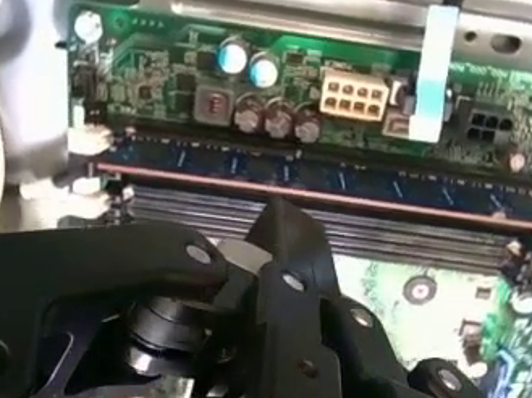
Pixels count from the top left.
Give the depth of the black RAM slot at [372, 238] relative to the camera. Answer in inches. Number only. 8.3
